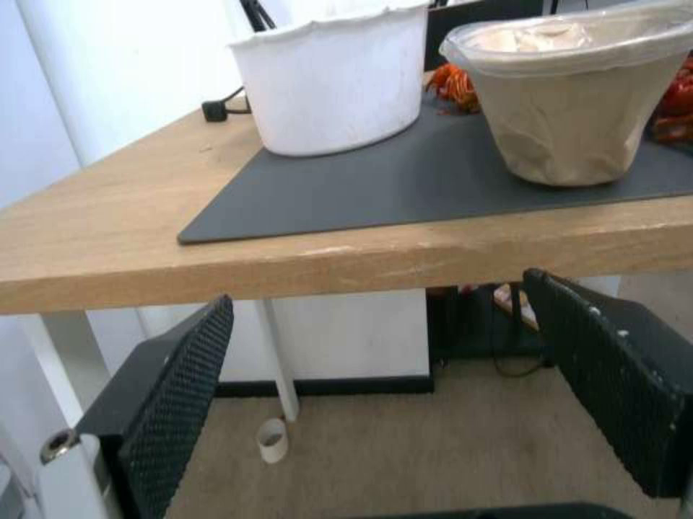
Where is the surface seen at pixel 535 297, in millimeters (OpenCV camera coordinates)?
(59, 8, 109)

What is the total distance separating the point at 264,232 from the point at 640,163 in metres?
0.241

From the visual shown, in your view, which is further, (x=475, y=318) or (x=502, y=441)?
(x=475, y=318)

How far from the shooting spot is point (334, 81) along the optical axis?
306 millimetres

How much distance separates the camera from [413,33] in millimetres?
315

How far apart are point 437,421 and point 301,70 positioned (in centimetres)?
91.4

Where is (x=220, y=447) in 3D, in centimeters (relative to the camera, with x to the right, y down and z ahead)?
(-38.9, 42.9, 107.9)

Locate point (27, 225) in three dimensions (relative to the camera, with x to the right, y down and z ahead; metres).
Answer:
(-0.309, -0.027, 0.335)

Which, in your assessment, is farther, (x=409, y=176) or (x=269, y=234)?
(x=409, y=176)

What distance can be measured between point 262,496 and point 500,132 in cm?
96.3

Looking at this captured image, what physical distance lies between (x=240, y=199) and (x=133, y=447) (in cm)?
23.7

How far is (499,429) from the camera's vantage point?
97.6 cm

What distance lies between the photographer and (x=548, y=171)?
0.205 metres

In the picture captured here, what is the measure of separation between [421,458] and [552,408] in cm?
39.8

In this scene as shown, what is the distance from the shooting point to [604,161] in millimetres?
190

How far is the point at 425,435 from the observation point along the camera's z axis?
0.994 meters

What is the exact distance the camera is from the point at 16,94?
29.81 inches

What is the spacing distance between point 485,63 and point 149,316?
1216 mm

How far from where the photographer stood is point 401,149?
0.319 m

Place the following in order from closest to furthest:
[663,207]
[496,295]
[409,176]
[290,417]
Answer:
[663,207] → [409,176] → [290,417] → [496,295]

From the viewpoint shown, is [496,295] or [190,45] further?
[496,295]

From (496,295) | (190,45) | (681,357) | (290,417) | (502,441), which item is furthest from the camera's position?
(496,295)

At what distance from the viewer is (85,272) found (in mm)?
237
